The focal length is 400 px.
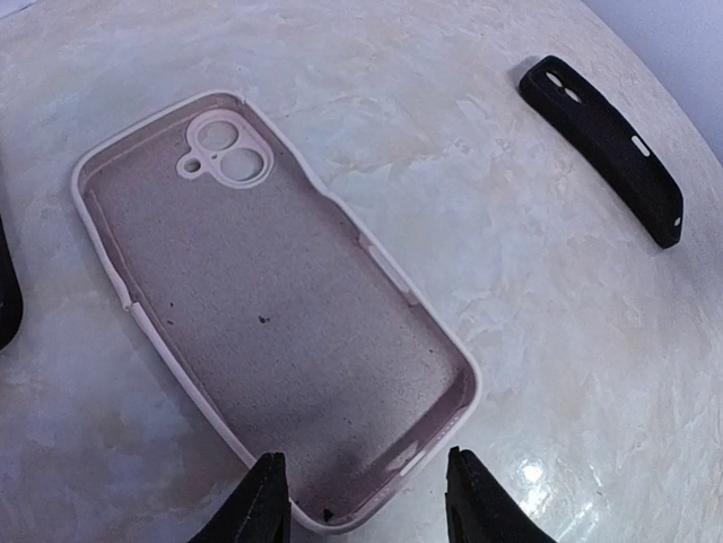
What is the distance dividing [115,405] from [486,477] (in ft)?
0.340

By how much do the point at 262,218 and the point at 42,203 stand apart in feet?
0.284

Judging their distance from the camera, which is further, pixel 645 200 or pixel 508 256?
pixel 645 200

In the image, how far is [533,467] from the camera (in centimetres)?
13.1

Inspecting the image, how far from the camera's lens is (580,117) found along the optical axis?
0.745 feet

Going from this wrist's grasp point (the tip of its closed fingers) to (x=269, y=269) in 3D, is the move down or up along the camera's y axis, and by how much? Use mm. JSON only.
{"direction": "up", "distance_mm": 52}

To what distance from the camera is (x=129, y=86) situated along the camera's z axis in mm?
141

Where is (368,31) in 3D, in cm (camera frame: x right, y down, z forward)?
(0.3, -13.8, 20.1)

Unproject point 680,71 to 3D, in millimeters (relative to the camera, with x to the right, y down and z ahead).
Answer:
(448, -282, 386)

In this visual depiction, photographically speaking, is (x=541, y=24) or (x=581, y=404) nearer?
(x=581, y=404)

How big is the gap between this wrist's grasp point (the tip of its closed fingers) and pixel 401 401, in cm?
3.4

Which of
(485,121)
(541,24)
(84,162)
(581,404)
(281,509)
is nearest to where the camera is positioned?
(281,509)

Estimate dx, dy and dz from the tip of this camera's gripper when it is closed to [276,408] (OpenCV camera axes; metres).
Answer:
(-0.027, -0.010, 0.019)

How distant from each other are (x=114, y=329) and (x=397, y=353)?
9.2cm

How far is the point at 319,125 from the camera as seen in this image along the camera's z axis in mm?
161

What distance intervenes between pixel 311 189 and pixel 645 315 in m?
0.189

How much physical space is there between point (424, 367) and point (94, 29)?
8.90 inches

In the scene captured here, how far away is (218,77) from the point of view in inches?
6.16

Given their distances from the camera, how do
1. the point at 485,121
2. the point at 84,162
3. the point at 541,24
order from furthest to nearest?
the point at 541,24 > the point at 485,121 > the point at 84,162

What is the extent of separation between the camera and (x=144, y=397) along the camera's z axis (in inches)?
4.07

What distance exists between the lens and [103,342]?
105mm

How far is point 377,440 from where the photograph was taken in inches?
4.67

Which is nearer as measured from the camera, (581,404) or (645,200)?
(581,404)

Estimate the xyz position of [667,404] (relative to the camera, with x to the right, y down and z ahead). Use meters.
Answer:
(0.166, 0.072, 0.166)

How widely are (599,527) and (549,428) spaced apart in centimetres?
5.8

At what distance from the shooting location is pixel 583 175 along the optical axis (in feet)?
0.687

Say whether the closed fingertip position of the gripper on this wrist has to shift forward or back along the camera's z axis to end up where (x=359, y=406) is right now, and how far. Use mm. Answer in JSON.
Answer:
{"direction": "forward", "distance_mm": 27}
